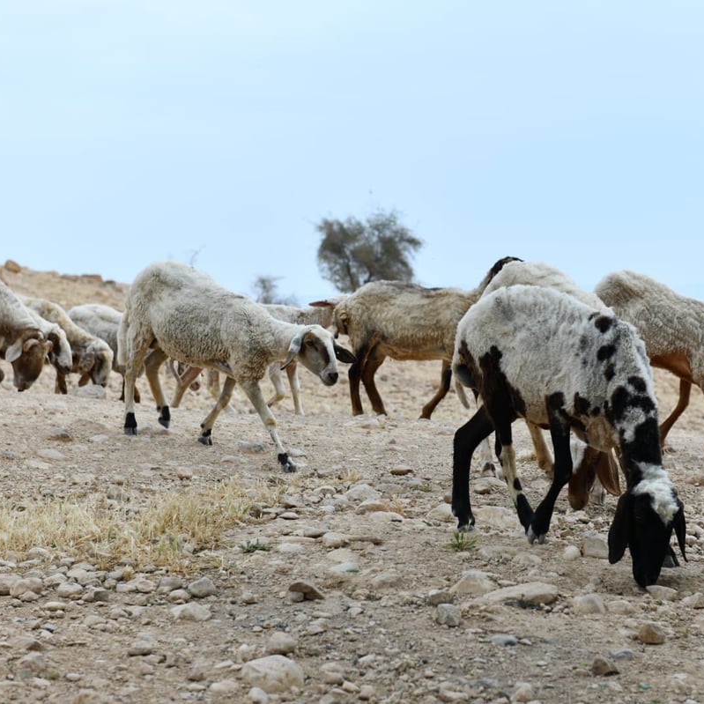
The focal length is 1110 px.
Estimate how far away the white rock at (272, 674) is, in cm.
507.4
